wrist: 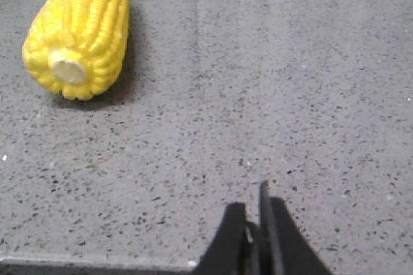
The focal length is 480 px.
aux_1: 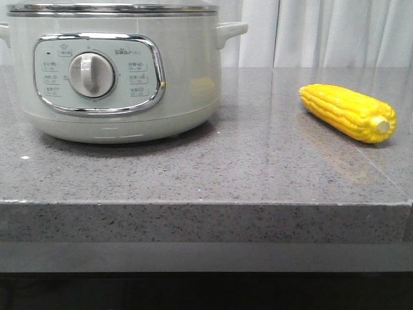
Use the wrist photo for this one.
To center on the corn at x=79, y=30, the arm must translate left.
